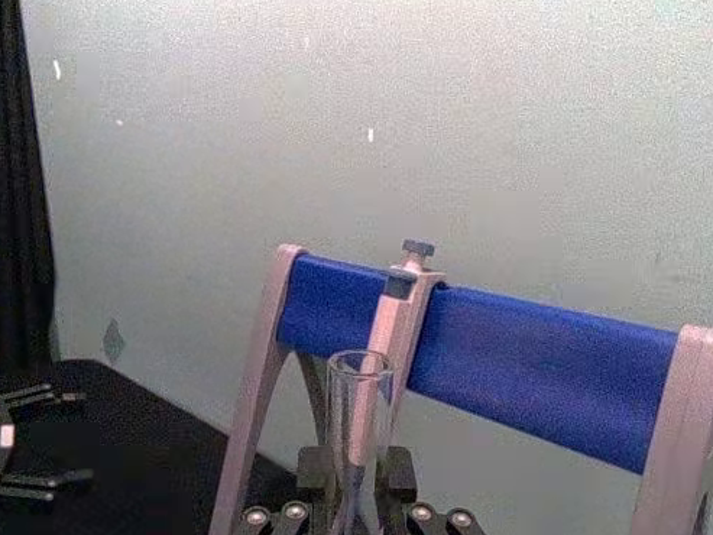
Measured from the camera, the surface at (80, 258) is 35in away.
Measured from the camera, the surface at (534, 185) is 16in away.
Measured from the camera, the surface at (25, 340) is 38in away.
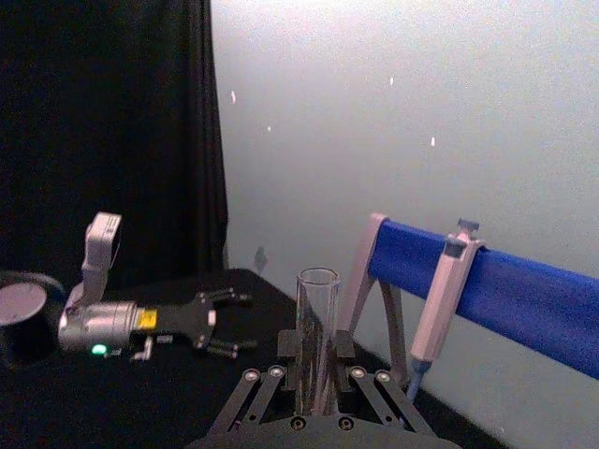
Measured from the camera, the surface at (484, 290) is 13in away.
Measured from the camera, the surface at (133, 61) is 37in away.
Measured from the camera, the surface at (281, 376) is 5in away.
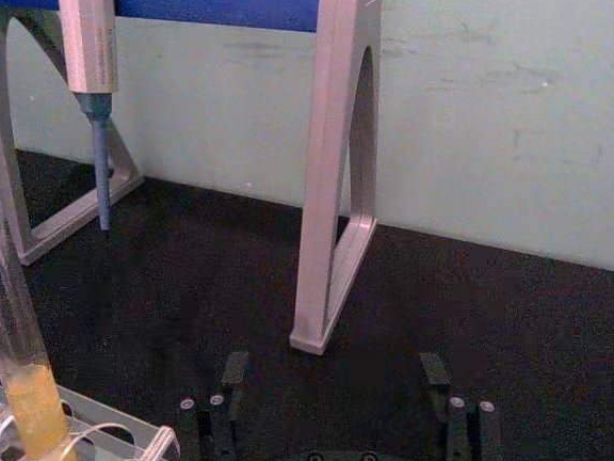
Measured from the camera, the surface at (401, 439) is 10in away.
Measured from the camera, the surface at (276, 344) is 12in away.
Measured from the camera, the surface at (123, 270) is 15in away.
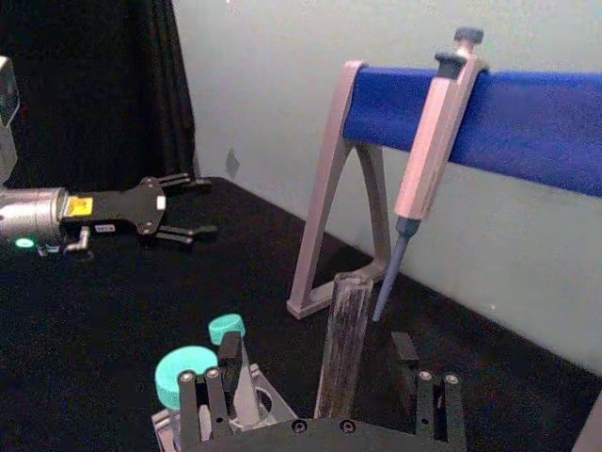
Measured from the camera, the surface at (83, 47) is 33in away.
Measured from the camera, the surface at (154, 411) is 12in away.
Measured from the camera, the surface at (367, 264) is 21in away.
